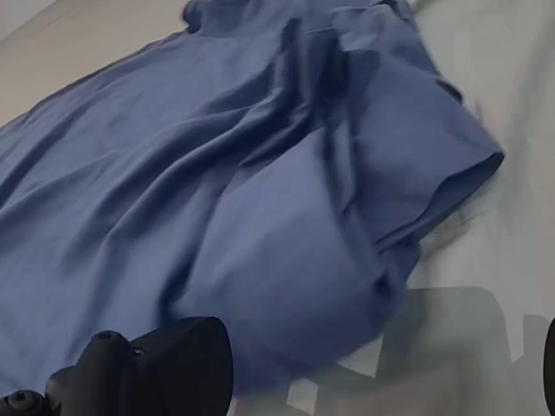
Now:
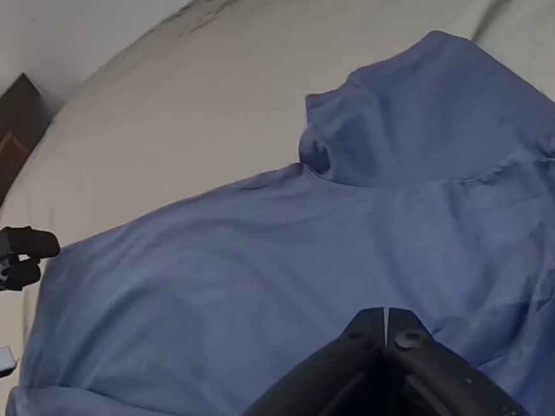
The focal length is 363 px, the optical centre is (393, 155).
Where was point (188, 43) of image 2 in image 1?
[98, 6]
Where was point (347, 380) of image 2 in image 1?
on the gripper
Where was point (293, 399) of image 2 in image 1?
on the gripper
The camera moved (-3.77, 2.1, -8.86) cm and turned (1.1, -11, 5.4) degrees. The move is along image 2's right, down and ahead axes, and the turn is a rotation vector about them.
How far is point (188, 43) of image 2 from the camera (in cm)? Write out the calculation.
Match in image 1: (98, 6)
Lens distortion: too large to triangulate
Depth by eye ≈ 77.8 cm
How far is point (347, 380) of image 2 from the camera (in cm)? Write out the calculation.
Match in image 1: it moves with the camera, so can't triangulate
Depth by eye ≈ 7.0 cm
